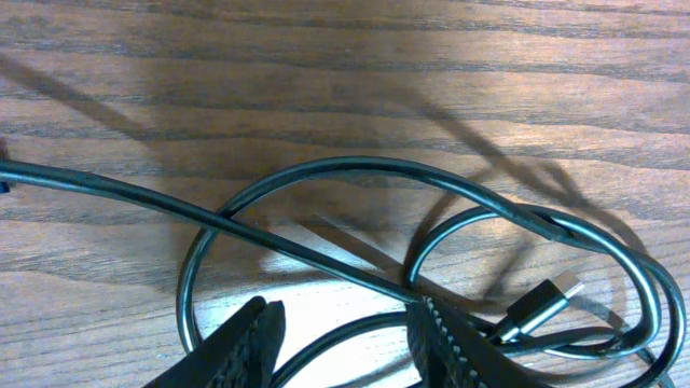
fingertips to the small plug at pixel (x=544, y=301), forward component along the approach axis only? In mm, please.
The along-axis distance from the fingertips to the small plug at pixel (x=544, y=301) works out to 18mm.

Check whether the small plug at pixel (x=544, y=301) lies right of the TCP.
yes

